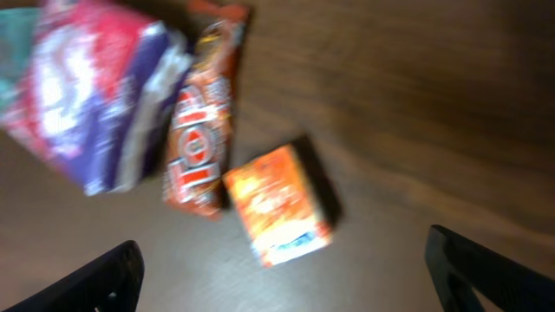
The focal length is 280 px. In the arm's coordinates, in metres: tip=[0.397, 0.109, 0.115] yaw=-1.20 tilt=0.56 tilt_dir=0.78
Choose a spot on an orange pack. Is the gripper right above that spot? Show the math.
Orange pack: pixel (269, 186)
Going straight down, the gripper lands at: (309, 219)
Error right in the picture ≈ -0.027 m
Error up in the picture ≈ 0.020 m
Picture right, in the arm's axes = (cos(yaw), sin(yaw)) = (cos(-1.20), sin(-1.20)) = (0.362, -0.932)
Picture up, in the arm's axes = (-sin(yaw), cos(yaw)) = (0.932, 0.362)
Move = error right × picture right + error up × picture up = -0.027 × (0.362, -0.932) + 0.020 × (0.932, 0.362) = (0.009, 0.032) m
Goal = tip + move = (0.397, 0.109) + (0.009, 0.032) = (0.406, 0.141) m
Distance to move = √(0.009² + 0.032²) = 0.033 m
Lined up (within 0.02 m)? 0.033 ≥ 0.02, so no
